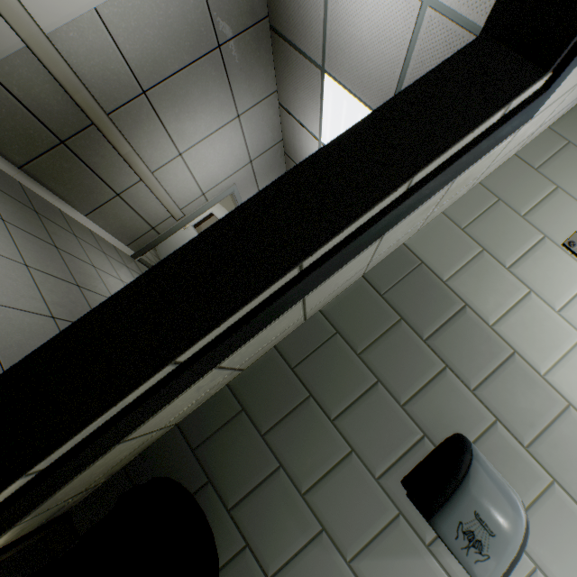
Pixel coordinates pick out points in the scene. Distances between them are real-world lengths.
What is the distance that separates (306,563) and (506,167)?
1891 mm

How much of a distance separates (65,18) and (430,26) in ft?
9.32

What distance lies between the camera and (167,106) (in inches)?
134

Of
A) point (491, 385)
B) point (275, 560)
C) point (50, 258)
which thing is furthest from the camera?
point (50, 258)

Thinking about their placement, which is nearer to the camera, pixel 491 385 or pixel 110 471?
pixel 110 471

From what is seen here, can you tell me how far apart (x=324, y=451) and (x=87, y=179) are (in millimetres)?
3975

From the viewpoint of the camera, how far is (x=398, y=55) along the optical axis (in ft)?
7.70

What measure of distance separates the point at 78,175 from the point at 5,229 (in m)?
1.47

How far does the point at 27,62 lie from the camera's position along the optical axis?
7.91 ft

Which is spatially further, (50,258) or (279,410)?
(50,258)

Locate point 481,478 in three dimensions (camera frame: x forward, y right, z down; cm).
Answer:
(90, 60, 59)

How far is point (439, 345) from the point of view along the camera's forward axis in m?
1.19

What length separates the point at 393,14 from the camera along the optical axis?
2.18 metres

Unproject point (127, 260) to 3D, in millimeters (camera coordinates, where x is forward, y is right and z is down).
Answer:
(4559, -2543, -449)

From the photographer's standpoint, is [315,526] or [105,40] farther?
[105,40]

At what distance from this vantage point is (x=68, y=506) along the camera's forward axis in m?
1.04

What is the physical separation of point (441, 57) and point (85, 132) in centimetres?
342

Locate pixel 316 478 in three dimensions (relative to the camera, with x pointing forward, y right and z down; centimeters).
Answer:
(108, 11, 71)

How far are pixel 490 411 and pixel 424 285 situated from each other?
1.78 ft

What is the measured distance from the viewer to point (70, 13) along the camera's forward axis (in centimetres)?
234

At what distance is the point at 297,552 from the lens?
102 centimetres

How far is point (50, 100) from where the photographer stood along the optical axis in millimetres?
2693

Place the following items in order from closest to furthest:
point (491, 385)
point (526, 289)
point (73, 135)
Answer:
point (491, 385) → point (526, 289) → point (73, 135)
